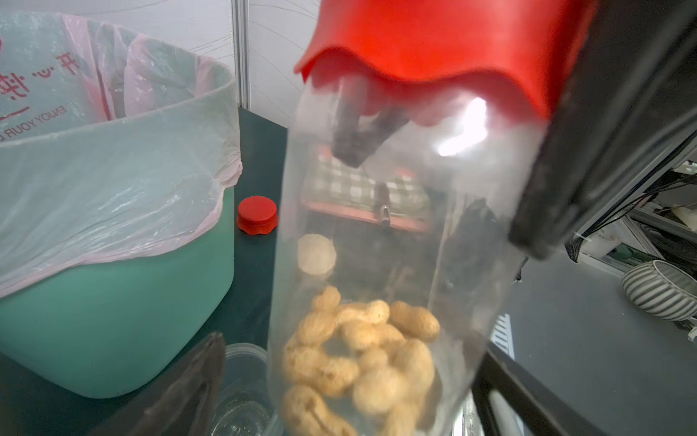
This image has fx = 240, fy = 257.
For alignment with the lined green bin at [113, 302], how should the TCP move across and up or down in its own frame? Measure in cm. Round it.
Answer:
16 cm left and 4 cm down
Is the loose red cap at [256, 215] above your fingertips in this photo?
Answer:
Yes
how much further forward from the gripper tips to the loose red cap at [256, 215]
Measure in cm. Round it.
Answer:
About 31 cm
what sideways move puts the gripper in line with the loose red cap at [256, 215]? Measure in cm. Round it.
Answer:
15 cm left
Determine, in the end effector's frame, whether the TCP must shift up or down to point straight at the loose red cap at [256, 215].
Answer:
Down
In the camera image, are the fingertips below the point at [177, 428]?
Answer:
No
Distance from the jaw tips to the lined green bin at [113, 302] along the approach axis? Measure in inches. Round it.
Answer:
About 2 in
